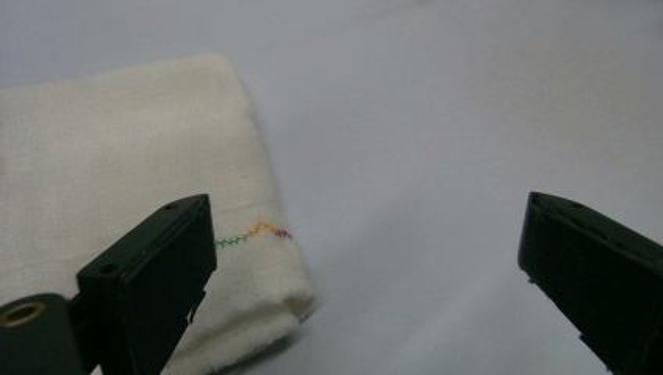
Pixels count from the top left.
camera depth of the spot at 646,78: 24 cm
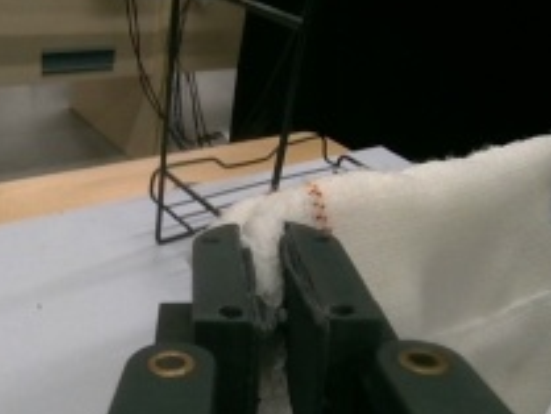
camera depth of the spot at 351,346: 8 cm
